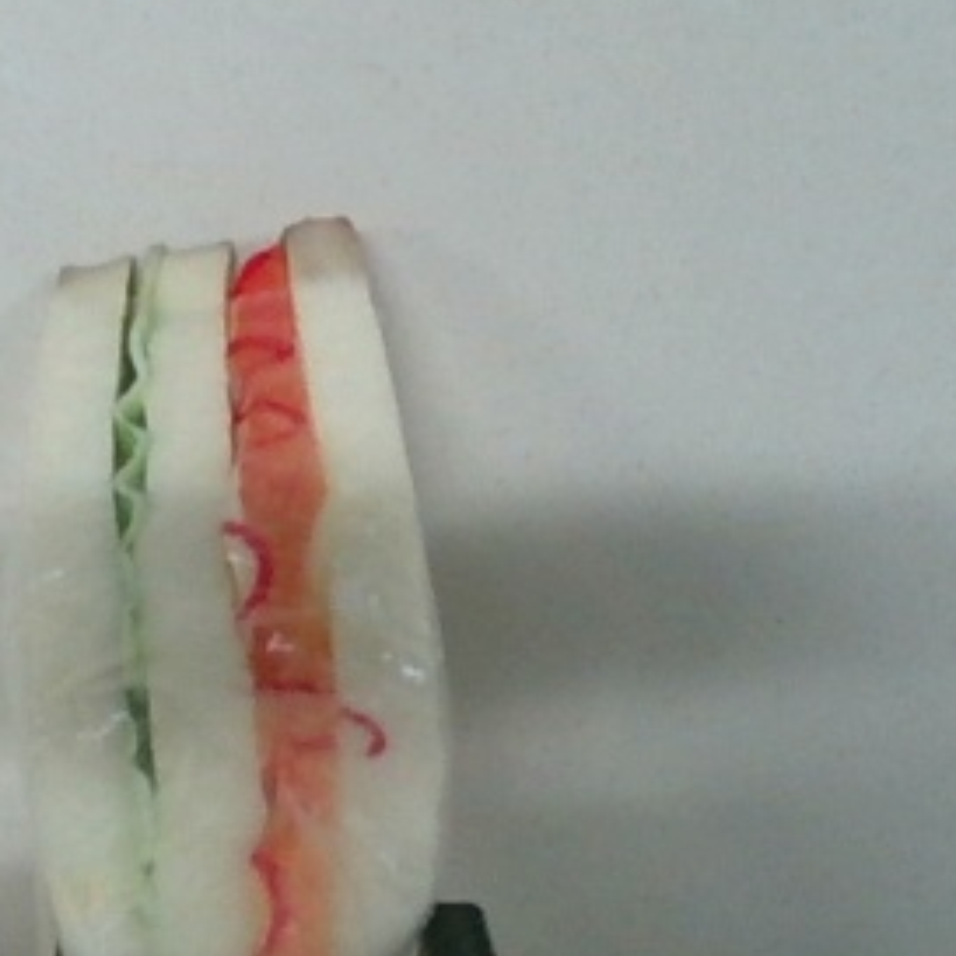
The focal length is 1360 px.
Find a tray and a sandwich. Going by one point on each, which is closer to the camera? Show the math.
Tray: at (758, 22), depth ≈ 21.0 cm
Sandwich: at (236, 726), depth ≈ 15.9 cm
Compare the depths: 15.9 < 21.0
Closer to the camera: sandwich
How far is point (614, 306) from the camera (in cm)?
21.6
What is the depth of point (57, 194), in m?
0.21
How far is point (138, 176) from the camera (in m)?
0.21
